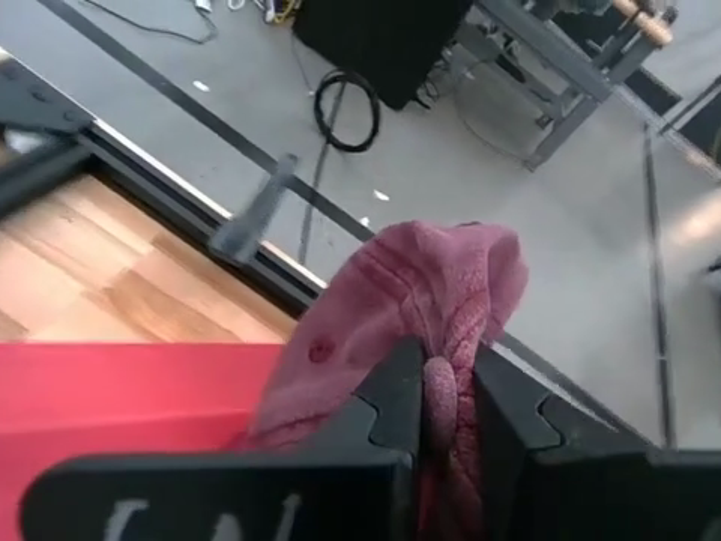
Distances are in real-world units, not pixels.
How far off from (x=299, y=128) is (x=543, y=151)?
4.493ft

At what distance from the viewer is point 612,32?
2101 millimetres

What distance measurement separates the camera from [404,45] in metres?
2.03

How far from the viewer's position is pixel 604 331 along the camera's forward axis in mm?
2026

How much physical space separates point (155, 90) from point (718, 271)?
11.053ft

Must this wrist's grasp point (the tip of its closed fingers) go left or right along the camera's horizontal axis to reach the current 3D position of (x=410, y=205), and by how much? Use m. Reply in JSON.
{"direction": "right", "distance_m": 0.180}

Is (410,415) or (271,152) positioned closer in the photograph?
(410,415)

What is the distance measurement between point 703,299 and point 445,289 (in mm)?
3247

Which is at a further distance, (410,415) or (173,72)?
(173,72)

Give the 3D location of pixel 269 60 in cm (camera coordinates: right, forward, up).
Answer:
(-36.2, 199.1, 84.5)

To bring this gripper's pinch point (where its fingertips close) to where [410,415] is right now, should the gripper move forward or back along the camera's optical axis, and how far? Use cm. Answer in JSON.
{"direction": "back", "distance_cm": 4.0}

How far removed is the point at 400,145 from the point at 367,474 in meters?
2.12

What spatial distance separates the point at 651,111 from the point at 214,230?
495.0cm

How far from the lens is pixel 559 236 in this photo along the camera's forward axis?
2.30 meters

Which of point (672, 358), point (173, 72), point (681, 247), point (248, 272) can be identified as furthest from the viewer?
point (681, 247)

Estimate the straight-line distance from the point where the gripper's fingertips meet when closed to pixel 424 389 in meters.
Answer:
0.03

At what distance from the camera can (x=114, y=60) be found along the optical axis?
5.267 ft

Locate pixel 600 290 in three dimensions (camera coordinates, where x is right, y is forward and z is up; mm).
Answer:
(1126, 2204, -95)

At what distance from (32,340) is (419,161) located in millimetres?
1946

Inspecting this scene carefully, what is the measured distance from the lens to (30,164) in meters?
0.28

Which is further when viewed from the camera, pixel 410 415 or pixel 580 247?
pixel 580 247

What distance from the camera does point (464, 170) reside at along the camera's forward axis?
7.251ft

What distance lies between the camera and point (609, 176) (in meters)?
3.02

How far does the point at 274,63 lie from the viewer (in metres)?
1.99

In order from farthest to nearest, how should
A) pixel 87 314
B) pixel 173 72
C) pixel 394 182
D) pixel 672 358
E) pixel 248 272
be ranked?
1. pixel 672 358
2. pixel 394 182
3. pixel 173 72
4. pixel 248 272
5. pixel 87 314

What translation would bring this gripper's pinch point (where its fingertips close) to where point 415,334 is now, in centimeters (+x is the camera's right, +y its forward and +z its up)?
(-0.5, 0.1, 0.6)

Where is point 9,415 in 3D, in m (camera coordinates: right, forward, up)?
(-0.152, 0.220, -0.063)
